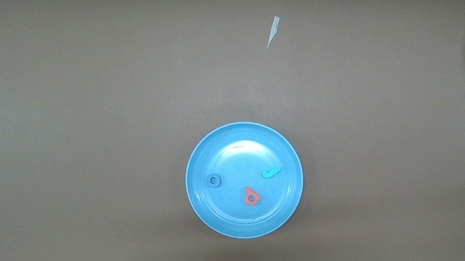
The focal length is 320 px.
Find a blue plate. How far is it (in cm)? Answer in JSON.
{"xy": [237, 145], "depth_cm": 55.3}
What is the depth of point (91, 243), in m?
0.561
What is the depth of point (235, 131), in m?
0.545
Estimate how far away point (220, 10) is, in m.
0.541
